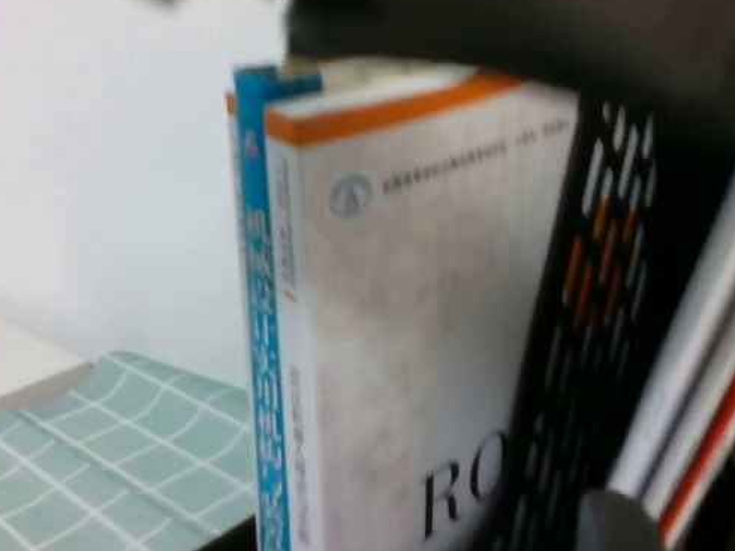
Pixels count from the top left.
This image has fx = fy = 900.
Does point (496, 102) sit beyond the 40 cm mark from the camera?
No.
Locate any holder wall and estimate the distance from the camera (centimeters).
(584, 321), 38.1 cm
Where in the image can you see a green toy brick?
I don't see any green toy brick in this image.
